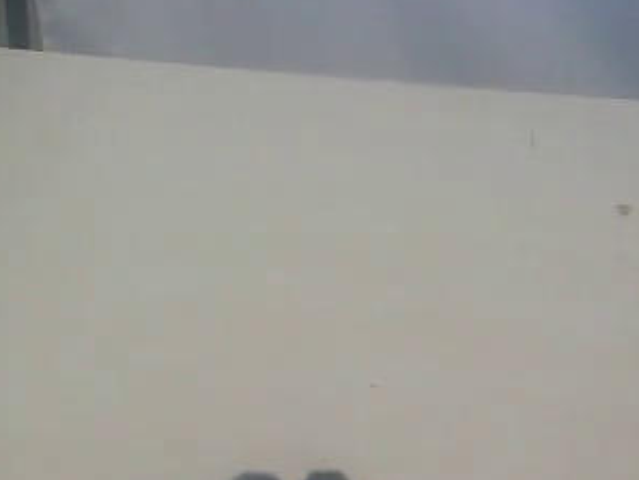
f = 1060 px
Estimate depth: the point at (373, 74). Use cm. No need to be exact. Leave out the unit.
95
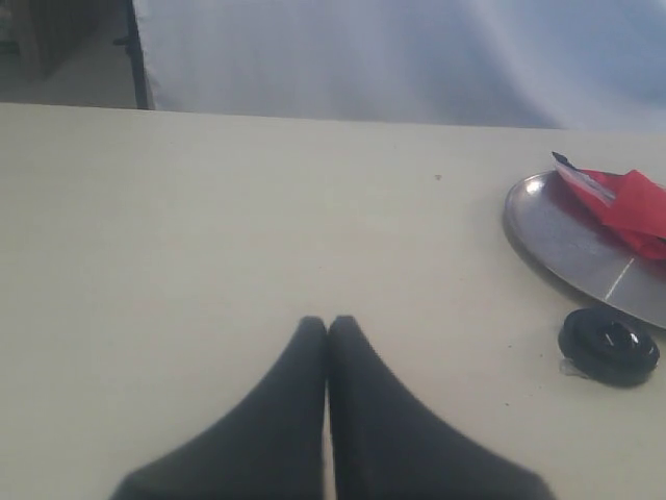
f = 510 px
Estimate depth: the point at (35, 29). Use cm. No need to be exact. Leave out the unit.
177
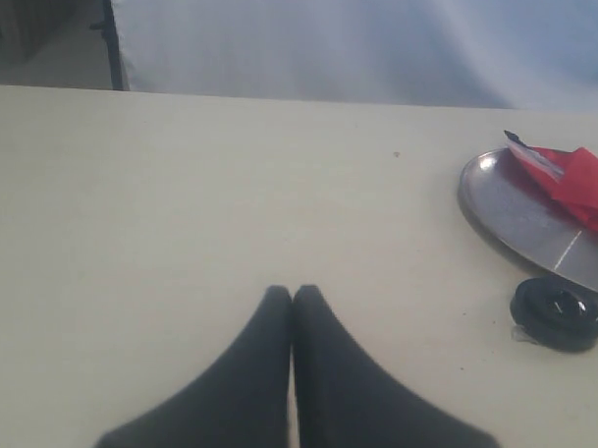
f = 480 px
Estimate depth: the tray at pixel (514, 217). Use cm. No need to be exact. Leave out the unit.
47
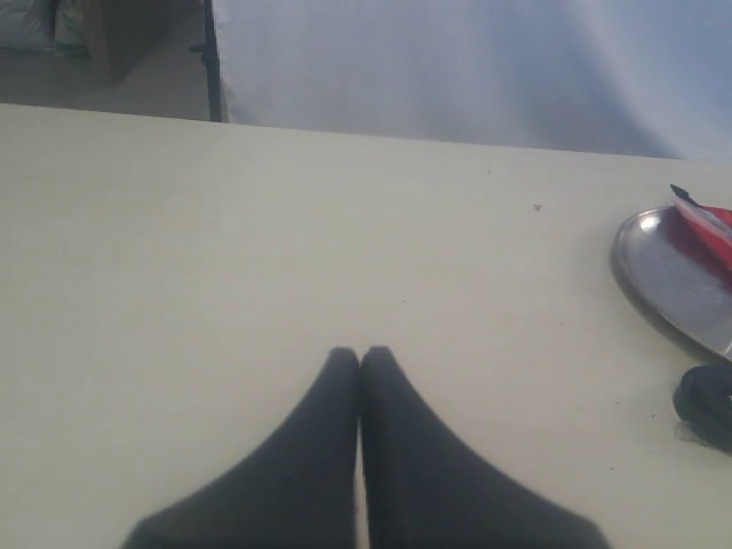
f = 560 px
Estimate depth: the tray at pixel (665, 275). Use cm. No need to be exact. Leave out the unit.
47
